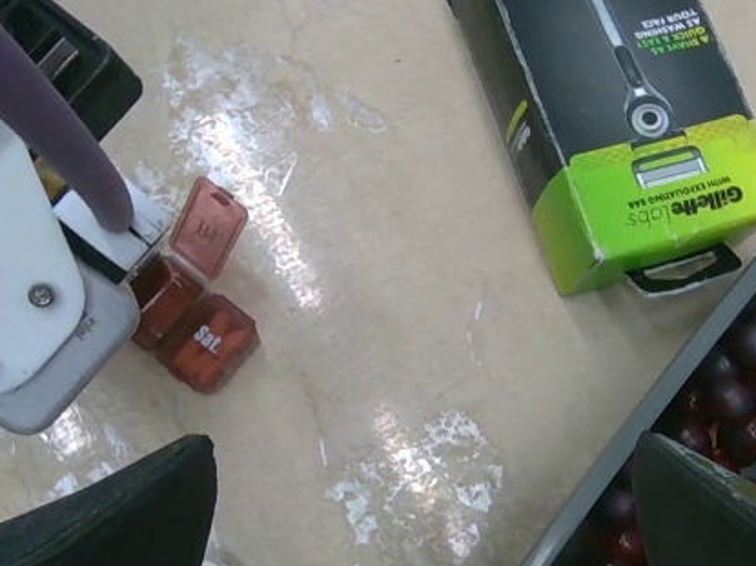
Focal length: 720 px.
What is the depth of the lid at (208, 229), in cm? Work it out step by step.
Physical size ≈ 2.7 cm
Edges: (180, 215), (234, 243)
Size in the image = √((234 − 180)² + (243 − 215)²) = 61 px
Distance = focal length × physical size ÷ size in the image = 720 × 2.7 ÷ 61 = 31.9 cm
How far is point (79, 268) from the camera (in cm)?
15.7
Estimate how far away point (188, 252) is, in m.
0.312
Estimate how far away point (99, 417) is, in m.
0.318
